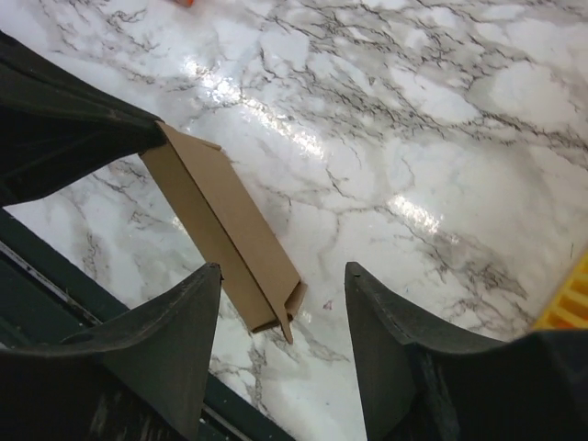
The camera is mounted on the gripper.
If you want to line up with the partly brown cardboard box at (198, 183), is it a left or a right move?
left
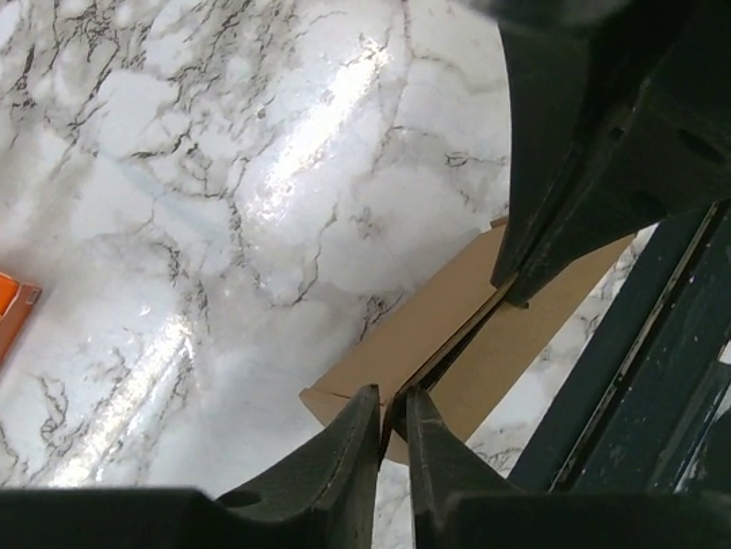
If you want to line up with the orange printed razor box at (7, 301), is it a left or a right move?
left
